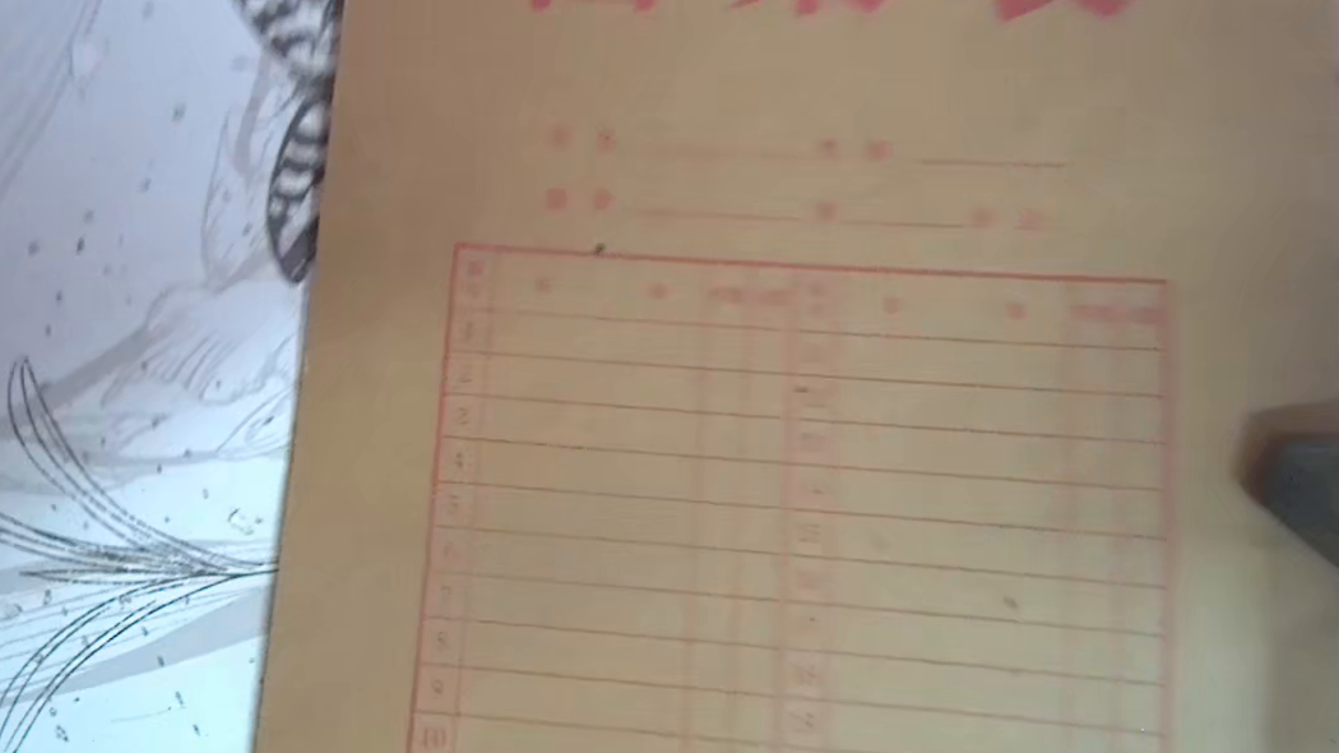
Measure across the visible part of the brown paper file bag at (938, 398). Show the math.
Actual size ≈ 24.1 cm
Opposite edges: (302, 398), (1328, 398)
Size in the image = 1328 − 302 = 1026 px
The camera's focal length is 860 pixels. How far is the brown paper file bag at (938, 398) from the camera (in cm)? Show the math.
Distance from the camera = focal length × actual size / size in the image = 860 × 24.1 / 1026 = 20.2 cm
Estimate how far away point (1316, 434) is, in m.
0.195
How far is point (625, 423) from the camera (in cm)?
21.0
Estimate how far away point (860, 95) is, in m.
0.215
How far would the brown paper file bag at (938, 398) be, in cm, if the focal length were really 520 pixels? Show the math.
Distance from the camera = focal length × actual size / size in the image = 520 × 24.1 / 1026 = 12.2 cm
